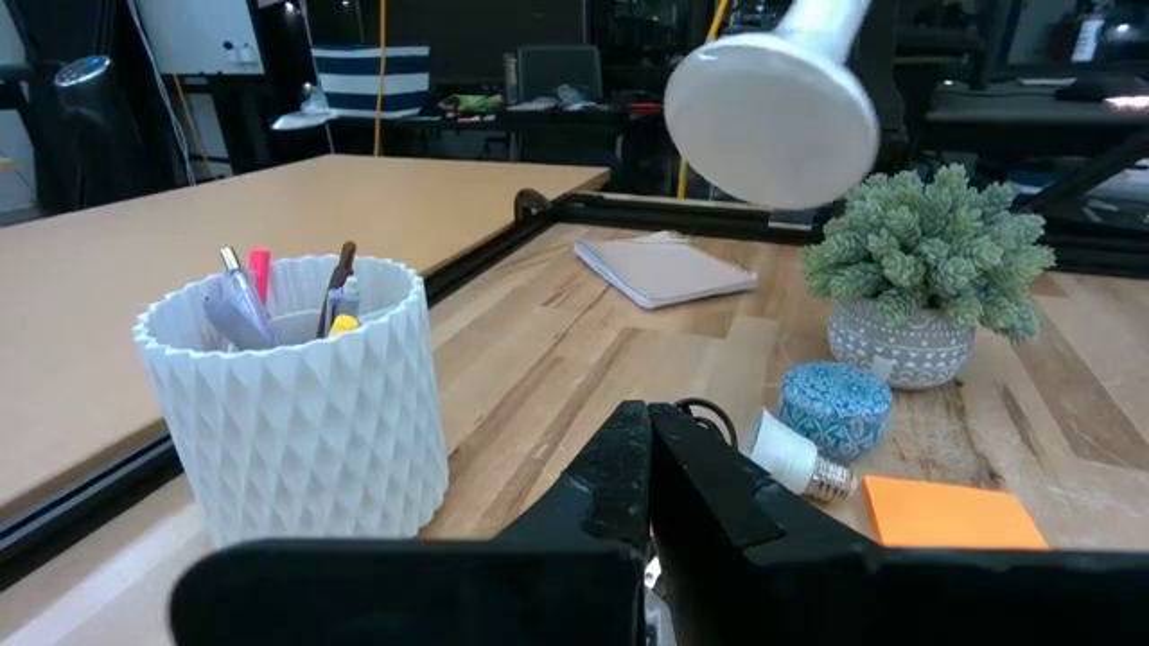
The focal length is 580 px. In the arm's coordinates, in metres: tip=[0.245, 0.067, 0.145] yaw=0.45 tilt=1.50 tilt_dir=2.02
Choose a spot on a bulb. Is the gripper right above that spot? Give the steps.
Bulb: at (783, 451)
Where the gripper would land: below the image
Error right in the image: about 0.094 m
Error up in the image: about 0.159 m
Image right, in the arm's axes = (cos(yaw), sin(yaw)) = (cos(0.45), sin(0.45)) = (0.900, 0.435)
Image up, in the arm's axes = (-sin(yaw), cos(yaw)) = (-0.435, 0.900)
Move = error right * image right + error up * image up = 0.094 * (0.900, 0.435) + 0.159 * (-0.435, 0.900) = (0.015, 0.184) m
Goal = tip + move = (0.245, 0.067) + (0.015, 0.184) = (0.260, 0.251) m
Distance to move = sqrt(0.015^2 + 0.184^2) = 0.185 m
Lined up (within 0.02 m)? 0.185 >= 0.02, so no
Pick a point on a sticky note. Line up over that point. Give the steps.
Sticky note: at (927, 514)
Where the gripper would land: below the image
Error right in the image: about 0.165 m
Error up in the image: about 0.139 m
Image right, in the arm's axes = (cos(yaw), sin(yaw)) = (cos(0.45), sin(0.45)) = (0.900, 0.435)
Image up, in the arm's axes = (-sin(yaw), cos(yaw)) = (-0.435, 0.900)
Move = error right * image right + error up * image up = 0.165 * (0.900, 0.435) + 0.139 * (-0.435, 0.900) = (0.088, 0.197) m
Goal = tip + move = (0.245, 0.067) + (0.088, 0.197) = (0.333, 0.264) m
Distance to move = sqrt(0.088^2 + 0.197^2) = 0.216 m
Lined up before the move (within 0.02 m)? 0.216 >= 0.02, so no
